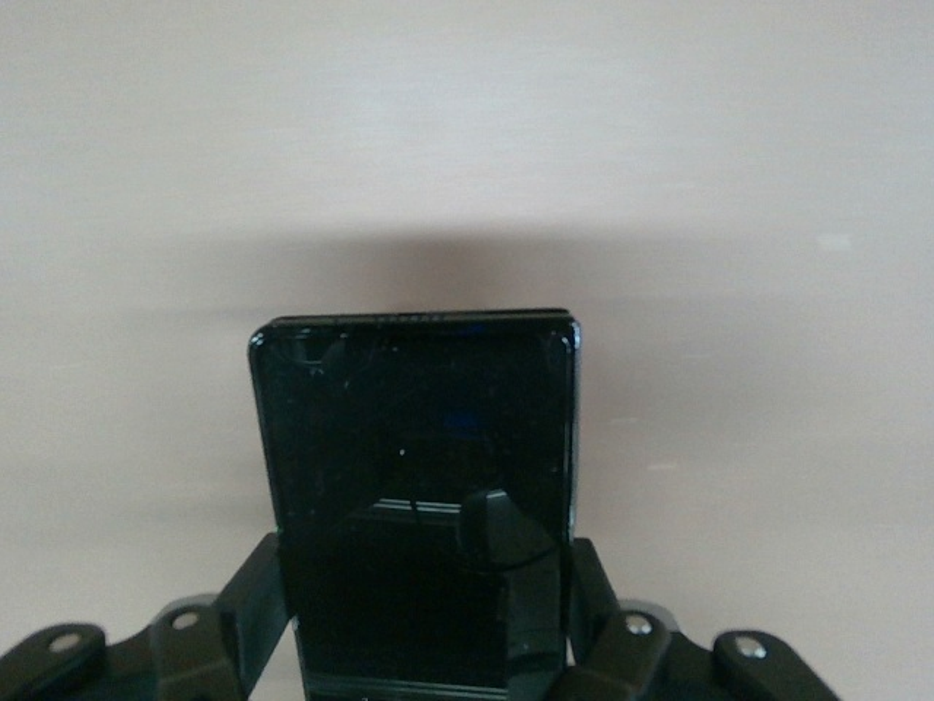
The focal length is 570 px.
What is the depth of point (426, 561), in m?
0.135
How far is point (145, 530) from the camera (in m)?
0.215
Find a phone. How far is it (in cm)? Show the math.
Position in the image: (419, 431)
Edge pixels: (275, 505), (572, 505)
Apparent size = 572 - 275 = 297 px
Physical size ≈ 7.1 cm
Distance from the camera = focal length * physical size / apparent size = 570 * 7.1 / 297 = 13.6 cm
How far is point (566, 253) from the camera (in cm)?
18.9
